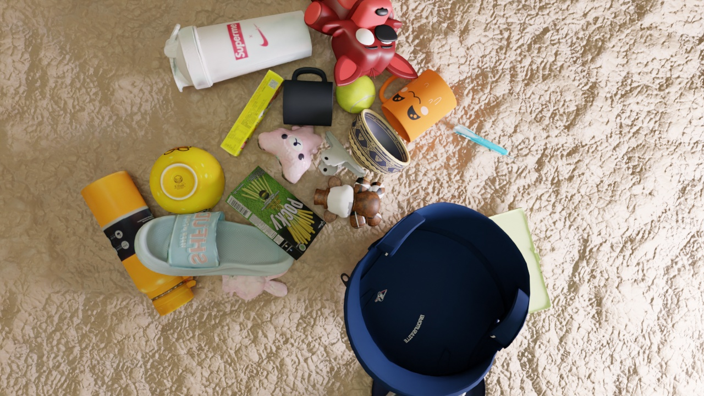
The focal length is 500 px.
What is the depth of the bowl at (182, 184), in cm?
80.9
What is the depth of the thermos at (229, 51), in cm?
79.6
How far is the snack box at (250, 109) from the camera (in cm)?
82.5
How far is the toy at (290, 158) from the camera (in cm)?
82.8
